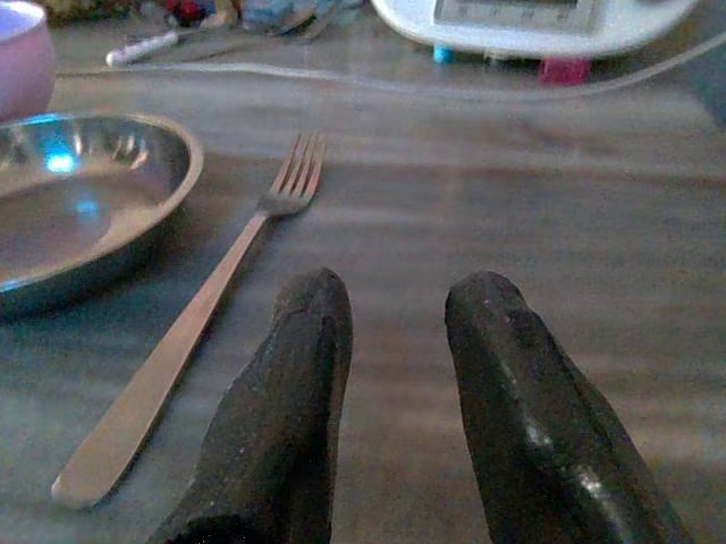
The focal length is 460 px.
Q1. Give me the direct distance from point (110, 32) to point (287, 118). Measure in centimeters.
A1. 30.5cm

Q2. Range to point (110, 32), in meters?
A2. 0.485m

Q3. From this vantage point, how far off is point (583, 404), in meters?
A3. 0.062m

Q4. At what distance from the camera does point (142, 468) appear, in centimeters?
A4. 13.1cm

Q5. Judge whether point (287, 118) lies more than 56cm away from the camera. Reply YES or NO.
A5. NO

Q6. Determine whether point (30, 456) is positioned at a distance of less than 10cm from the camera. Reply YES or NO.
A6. NO

